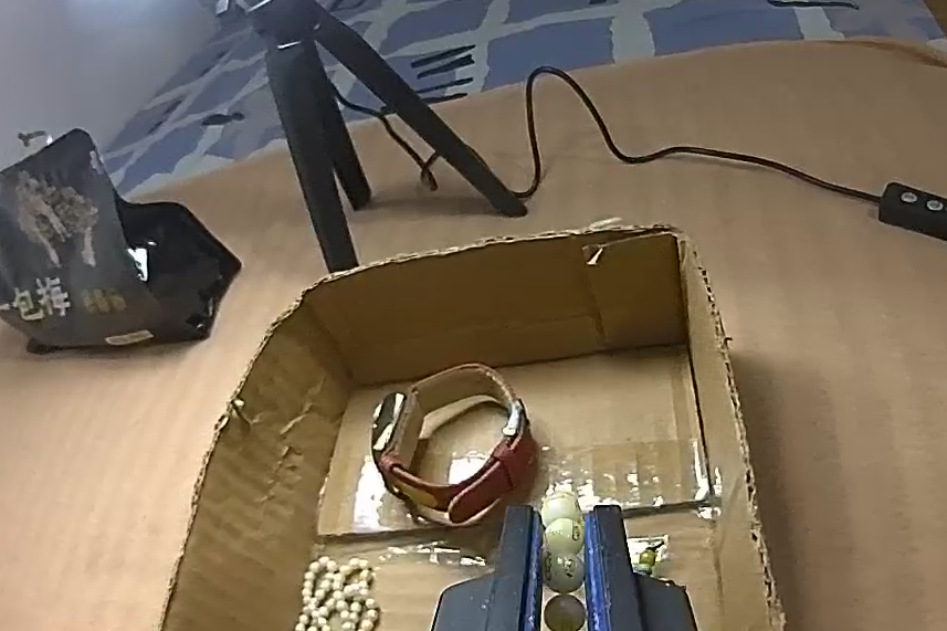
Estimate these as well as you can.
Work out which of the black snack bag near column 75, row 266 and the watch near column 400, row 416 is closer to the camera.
watch

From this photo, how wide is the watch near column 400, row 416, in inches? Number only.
2.2

